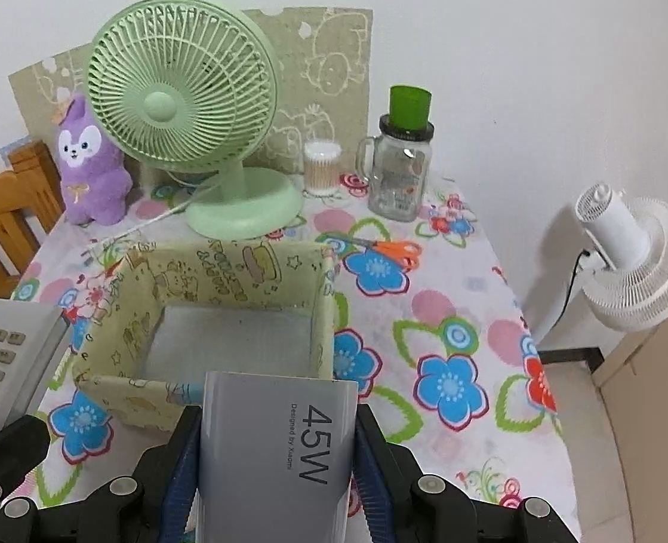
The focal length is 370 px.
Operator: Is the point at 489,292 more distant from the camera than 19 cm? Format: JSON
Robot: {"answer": true}
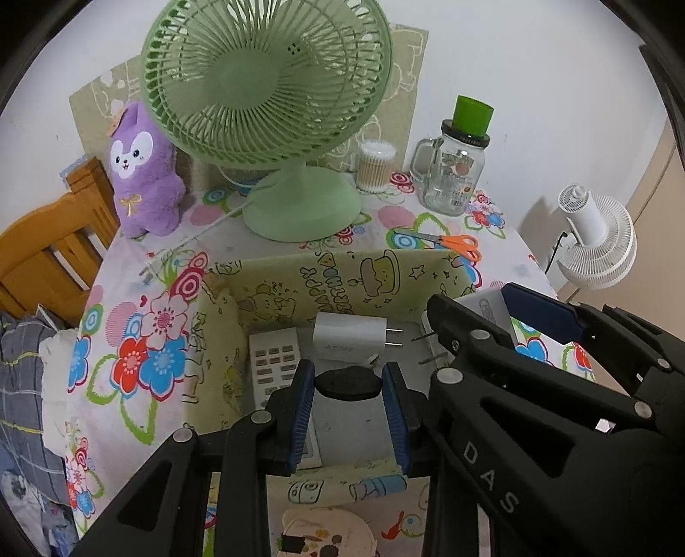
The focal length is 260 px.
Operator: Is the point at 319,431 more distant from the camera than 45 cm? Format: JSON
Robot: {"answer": false}
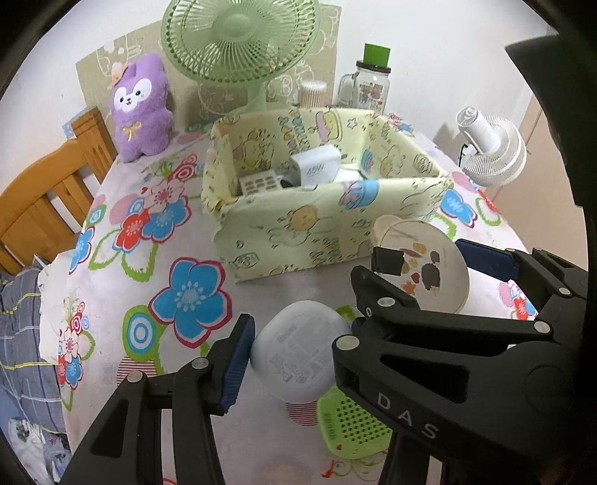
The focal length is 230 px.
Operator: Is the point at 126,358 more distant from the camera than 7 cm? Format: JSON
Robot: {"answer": true}
